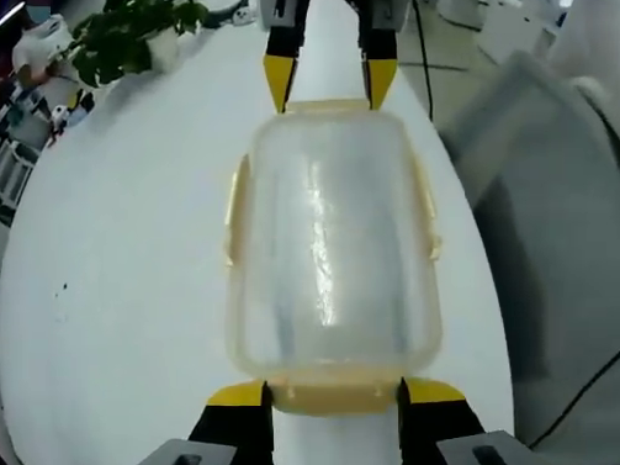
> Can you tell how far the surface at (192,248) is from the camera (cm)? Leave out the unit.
27.1
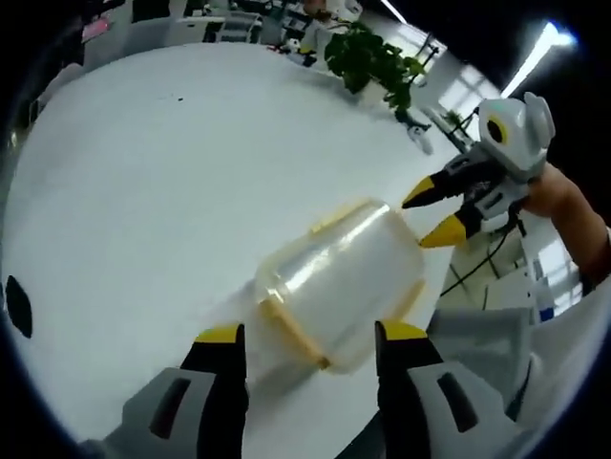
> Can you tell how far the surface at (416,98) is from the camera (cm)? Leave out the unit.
359.3
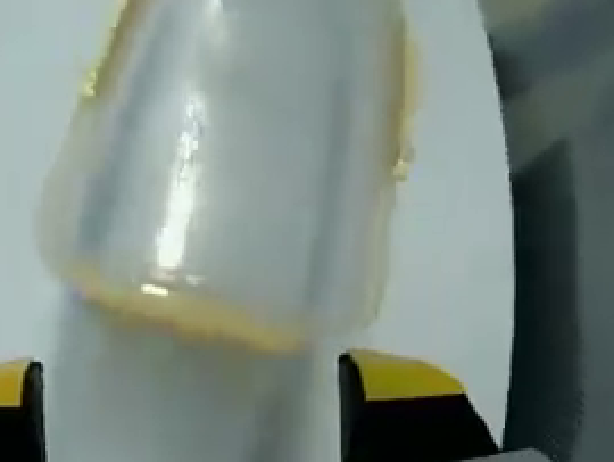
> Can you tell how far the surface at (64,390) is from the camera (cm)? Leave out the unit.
17.6
